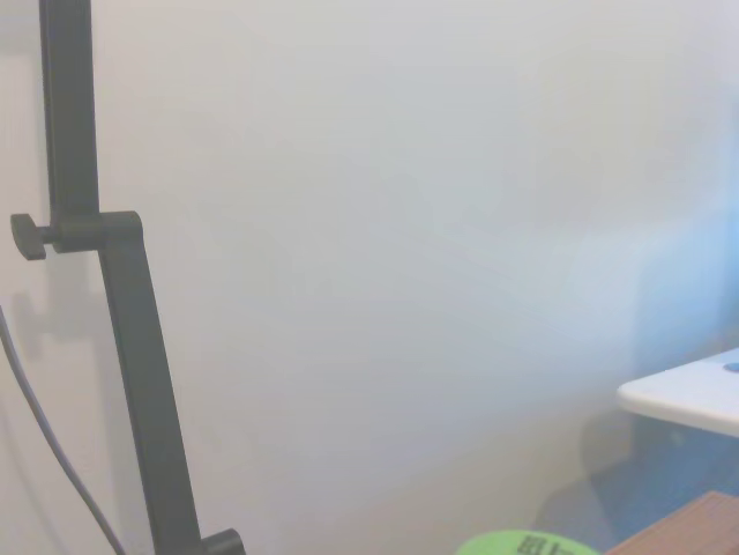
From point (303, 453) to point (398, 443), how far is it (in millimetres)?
127

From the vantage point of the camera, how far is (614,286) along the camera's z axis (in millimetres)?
1014

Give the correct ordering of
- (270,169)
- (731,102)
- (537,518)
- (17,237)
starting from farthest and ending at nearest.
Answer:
(731,102) > (537,518) > (270,169) > (17,237)

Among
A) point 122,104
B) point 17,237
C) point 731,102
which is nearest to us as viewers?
point 17,237

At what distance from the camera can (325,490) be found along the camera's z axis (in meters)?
0.726

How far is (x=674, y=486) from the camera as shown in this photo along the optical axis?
3.906 ft

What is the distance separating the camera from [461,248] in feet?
2.654

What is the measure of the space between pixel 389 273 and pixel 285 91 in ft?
0.709

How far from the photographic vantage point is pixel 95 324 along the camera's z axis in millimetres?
568

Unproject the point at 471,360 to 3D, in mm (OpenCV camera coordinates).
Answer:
(124, 94, 842)

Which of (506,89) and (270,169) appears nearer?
(270,169)

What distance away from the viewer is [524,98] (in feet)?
2.781

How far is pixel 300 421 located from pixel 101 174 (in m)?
0.299

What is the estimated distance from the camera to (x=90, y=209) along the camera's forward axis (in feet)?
1.511

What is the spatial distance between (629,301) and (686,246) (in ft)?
0.553

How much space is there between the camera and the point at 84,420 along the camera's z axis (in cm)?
57.1

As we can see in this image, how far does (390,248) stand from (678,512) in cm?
35.7

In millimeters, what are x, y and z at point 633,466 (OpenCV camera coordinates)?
(408, 285, 1099)

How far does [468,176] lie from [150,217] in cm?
37.1

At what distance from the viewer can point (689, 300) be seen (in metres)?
1.152

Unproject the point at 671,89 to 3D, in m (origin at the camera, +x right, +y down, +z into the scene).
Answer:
(0.444, -0.280, 1.046)

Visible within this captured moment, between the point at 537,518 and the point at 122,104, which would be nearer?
the point at 122,104

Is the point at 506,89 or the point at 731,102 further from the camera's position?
the point at 731,102
